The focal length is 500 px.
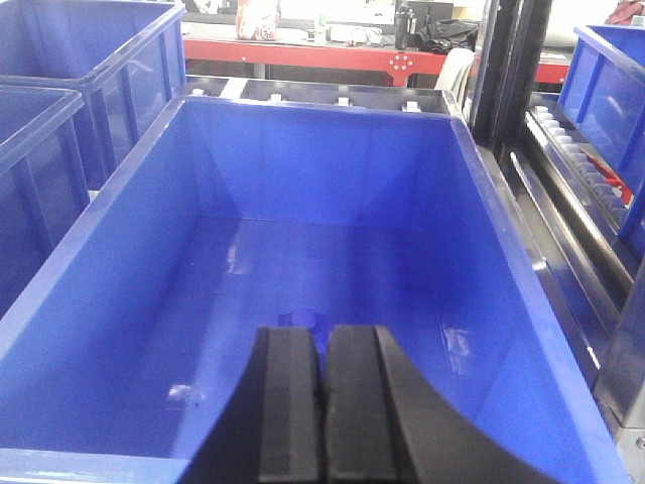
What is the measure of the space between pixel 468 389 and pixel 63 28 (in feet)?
3.036

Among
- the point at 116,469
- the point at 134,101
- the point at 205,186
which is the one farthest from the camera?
the point at 134,101

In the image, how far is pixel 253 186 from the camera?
0.664 meters

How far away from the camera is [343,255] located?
0.641m

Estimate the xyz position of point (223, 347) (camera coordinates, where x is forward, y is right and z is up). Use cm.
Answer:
(51.1, -10.1, -12.4)

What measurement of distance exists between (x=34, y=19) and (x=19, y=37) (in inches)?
1.74

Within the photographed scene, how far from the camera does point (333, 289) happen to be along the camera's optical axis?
1.932ft

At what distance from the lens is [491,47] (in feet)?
2.830

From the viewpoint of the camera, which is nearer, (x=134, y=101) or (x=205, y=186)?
(x=205, y=186)

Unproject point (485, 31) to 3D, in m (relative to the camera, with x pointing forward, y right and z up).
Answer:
(0.865, 0.278, 0.332)

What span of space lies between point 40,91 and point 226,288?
1.099ft

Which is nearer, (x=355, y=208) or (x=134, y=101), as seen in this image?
(x=355, y=208)

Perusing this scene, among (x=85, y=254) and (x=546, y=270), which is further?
(x=546, y=270)

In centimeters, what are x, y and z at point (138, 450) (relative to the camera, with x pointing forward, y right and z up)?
(41.8, -15.2, -18.6)

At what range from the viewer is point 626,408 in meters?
0.407

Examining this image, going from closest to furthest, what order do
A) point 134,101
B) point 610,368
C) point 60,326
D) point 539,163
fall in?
point 60,326
point 610,368
point 134,101
point 539,163

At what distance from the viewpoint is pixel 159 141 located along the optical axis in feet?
1.733

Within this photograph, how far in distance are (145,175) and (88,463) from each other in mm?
303

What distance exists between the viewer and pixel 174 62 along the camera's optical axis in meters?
0.968

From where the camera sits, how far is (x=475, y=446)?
2.87 inches

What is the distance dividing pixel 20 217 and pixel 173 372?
222 millimetres

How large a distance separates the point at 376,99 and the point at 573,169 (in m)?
0.367

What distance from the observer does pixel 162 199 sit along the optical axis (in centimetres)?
54.2
